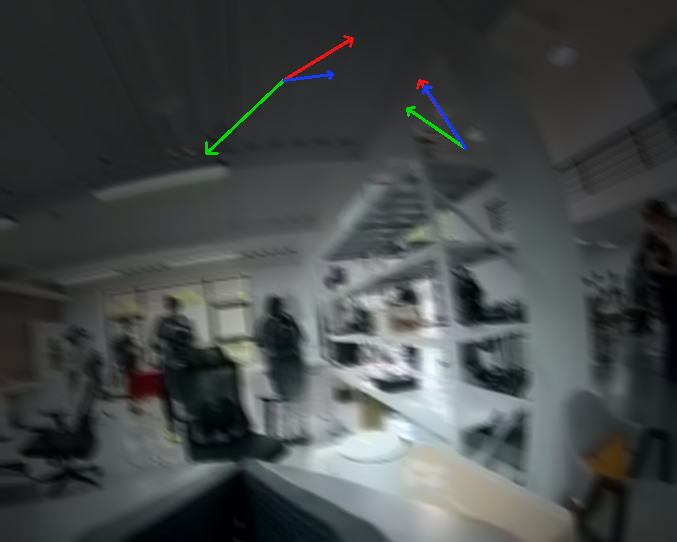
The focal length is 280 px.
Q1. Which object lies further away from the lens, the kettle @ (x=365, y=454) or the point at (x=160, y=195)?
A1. Probably the point at (x=160, y=195).

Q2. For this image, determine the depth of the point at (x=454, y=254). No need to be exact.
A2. About 1.6 meters.

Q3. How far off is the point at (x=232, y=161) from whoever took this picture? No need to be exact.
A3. Estimated at 2.5 meters.

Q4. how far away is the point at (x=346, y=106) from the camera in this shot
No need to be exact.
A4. It's roughly 2.4 meters from the lens.

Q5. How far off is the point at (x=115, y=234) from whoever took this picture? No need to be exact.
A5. 3.2 meters, roughly.

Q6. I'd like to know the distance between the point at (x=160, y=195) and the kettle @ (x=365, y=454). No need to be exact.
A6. It comes to 3.3 meters.

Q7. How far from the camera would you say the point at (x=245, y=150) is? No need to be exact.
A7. The camera is 2.5 meters from the point at (x=245, y=150).

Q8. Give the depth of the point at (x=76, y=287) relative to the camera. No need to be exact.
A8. The depth is 3.5 meters.

